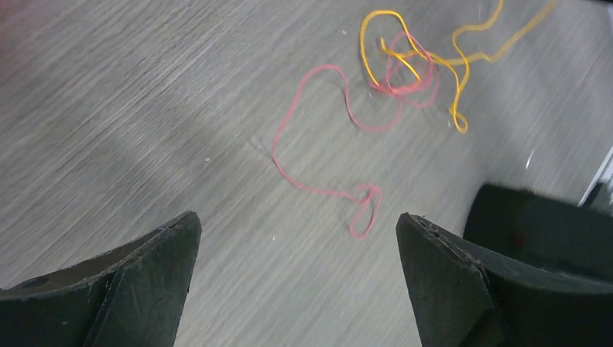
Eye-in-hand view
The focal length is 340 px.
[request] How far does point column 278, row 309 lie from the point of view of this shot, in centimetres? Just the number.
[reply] 27.6
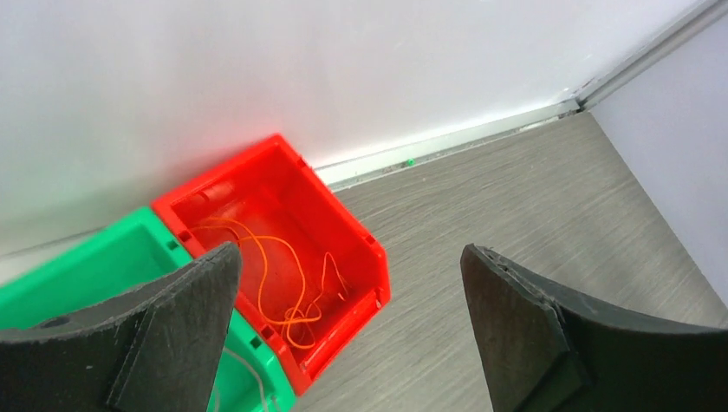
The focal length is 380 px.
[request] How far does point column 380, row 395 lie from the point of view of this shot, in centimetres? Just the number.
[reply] 34.6
